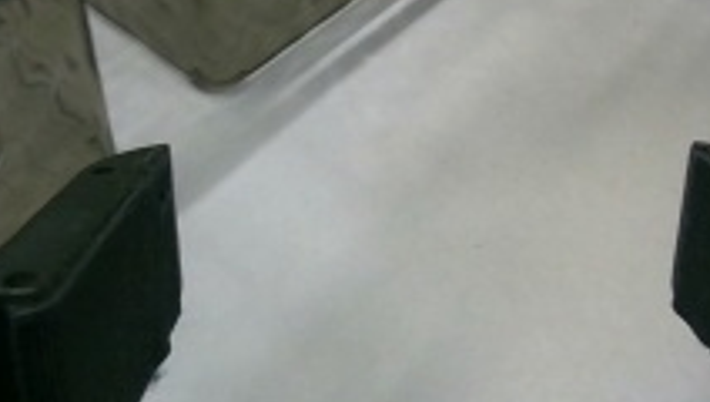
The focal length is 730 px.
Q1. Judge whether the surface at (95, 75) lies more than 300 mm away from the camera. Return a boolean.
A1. false

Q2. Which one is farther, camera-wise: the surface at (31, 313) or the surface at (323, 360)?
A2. From the camera's viewpoint, the farther of the surface at (31, 313) and the surface at (323, 360) is the surface at (323, 360).

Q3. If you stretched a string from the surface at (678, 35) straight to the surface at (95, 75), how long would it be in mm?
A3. The distance of the surface at (678, 35) from the surface at (95, 75) is about 220 mm.

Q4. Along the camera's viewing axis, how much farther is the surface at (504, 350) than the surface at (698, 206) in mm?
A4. The offset in depth of the surface at (504, 350) relative to the surface at (698, 206) is 100 mm.

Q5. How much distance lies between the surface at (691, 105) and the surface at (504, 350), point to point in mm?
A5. Between the surface at (691, 105) and the surface at (504, 350), the distance is 127 mm.

